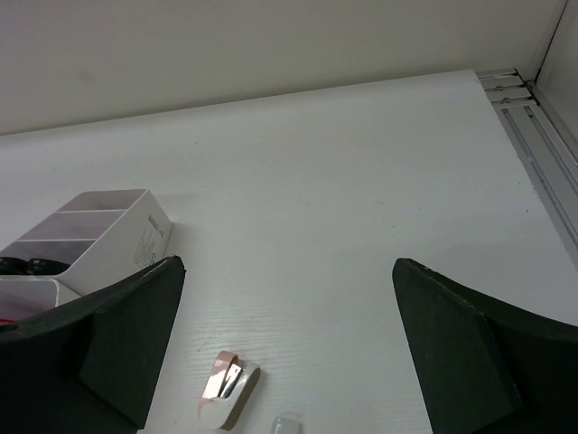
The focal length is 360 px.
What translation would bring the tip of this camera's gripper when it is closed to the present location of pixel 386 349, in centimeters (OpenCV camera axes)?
(9.5, 10.7, 18.8)

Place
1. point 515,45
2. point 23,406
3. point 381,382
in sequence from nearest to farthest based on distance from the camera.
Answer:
point 23,406, point 381,382, point 515,45

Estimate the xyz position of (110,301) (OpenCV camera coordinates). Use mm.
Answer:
(-47, 23, 95)

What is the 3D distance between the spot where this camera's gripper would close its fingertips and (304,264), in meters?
0.258

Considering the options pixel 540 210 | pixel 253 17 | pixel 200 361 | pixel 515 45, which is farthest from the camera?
pixel 515 45

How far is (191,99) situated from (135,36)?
0.125 metres

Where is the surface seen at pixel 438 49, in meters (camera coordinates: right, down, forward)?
(0.230, -0.250, 0.531)

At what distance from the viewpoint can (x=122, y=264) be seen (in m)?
0.361

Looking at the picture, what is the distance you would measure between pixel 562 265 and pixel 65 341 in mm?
429

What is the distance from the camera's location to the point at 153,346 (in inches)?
4.70

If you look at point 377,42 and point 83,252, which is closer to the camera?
point 83,252

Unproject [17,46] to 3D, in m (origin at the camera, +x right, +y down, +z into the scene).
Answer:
(-0.400, -0.252, 0.525)

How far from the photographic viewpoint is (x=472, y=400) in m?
0.084

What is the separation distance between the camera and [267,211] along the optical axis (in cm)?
45.8

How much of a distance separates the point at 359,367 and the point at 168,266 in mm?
259

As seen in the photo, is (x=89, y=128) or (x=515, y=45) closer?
(x=515, y=45)

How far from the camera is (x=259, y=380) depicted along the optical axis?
1.119 feet

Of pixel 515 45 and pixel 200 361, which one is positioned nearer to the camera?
pixel 200 361

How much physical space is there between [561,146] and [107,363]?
0.561 metres

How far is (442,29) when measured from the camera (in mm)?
506

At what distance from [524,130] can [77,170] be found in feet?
2.196

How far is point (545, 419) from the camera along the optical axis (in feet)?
0.210

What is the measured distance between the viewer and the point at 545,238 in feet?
1.223

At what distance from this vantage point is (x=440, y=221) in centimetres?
40.6

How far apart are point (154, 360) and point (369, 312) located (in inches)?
10.93

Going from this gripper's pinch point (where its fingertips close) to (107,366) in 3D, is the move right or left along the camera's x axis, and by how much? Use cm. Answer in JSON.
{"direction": "left", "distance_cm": 4.6}

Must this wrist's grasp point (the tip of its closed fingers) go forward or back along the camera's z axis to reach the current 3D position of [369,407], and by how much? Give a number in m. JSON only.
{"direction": "forward", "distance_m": 0.163}
